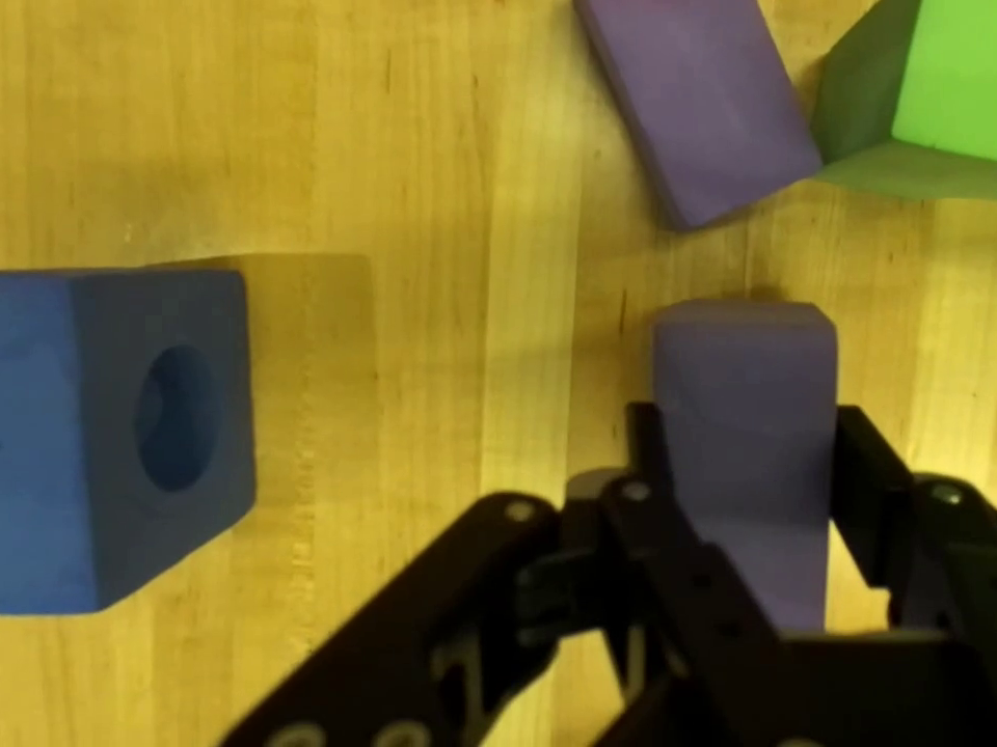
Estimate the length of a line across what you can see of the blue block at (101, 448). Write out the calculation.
Physical span: about 7.5 cm
Edge pixels: (101, 270), (101, 610)
Span in pixels = 610 - 270 = 340 px
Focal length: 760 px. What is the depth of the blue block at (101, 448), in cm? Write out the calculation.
Depth = focal length * physical span / span in pixels = 760 * 7.5 / 340 = 16.8 cm
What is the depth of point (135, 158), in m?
0.230
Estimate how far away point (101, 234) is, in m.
0.233
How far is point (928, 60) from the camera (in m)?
0.152
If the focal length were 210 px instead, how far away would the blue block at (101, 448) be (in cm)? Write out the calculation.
Depth = focal length * physical span / span in pixels = 210 * 7.5 / 340 = 4.6 cm
